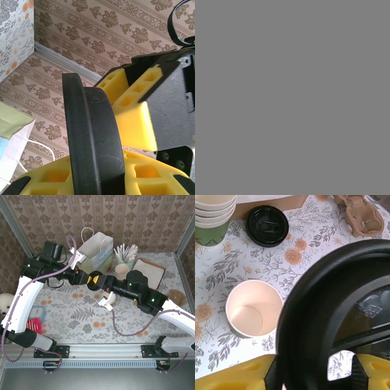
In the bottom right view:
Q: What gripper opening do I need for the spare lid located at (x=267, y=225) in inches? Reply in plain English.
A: Somewhere near 3.6 in.
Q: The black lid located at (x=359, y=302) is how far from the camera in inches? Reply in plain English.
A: Looks like 3.5 in.
